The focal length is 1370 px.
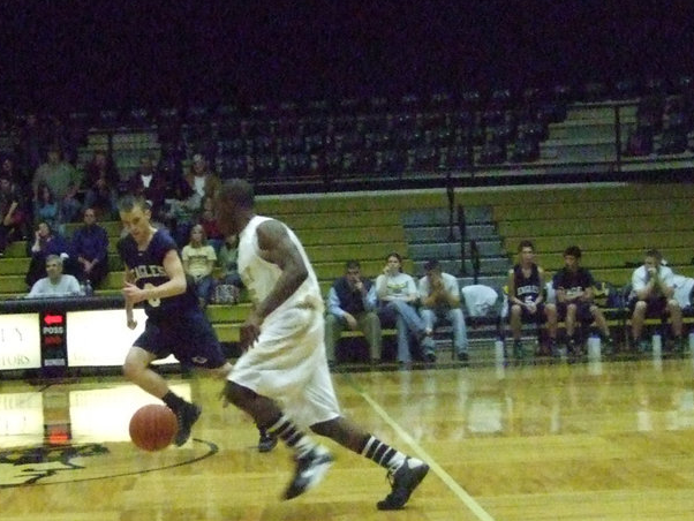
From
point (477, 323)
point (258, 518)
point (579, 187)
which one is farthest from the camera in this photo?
point (579, 187)

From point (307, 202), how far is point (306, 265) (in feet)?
49.9

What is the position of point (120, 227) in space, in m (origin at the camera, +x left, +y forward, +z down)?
(3.25, 19.50, -0.48)

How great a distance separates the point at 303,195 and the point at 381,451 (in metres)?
15.6

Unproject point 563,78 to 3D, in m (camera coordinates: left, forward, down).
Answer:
(-3.57, 23.37, -3.01)

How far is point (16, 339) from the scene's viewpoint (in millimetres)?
14942

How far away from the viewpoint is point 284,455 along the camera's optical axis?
7537 mm

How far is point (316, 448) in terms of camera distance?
229 inches

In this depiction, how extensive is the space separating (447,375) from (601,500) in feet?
26.5

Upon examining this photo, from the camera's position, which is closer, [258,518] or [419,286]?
[258,518]

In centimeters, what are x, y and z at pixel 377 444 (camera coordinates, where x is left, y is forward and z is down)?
(-13, 576, 77)

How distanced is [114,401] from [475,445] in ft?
15.7

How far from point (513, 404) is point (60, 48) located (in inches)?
588

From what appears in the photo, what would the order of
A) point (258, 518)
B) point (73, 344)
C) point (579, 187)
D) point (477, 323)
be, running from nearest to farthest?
point (258, 518), point (73, 344), point (477, 323), point (579, 187)

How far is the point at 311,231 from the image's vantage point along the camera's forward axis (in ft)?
66.1

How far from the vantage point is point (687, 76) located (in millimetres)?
22959

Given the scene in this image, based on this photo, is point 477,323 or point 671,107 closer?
point 477,323

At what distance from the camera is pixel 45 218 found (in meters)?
19.1

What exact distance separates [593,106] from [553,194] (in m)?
2.01

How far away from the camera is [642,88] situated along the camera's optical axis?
22784 millimetres

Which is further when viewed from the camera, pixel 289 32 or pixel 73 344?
pixel 289 32

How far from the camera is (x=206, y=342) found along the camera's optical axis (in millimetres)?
8117

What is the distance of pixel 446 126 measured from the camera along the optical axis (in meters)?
22.2
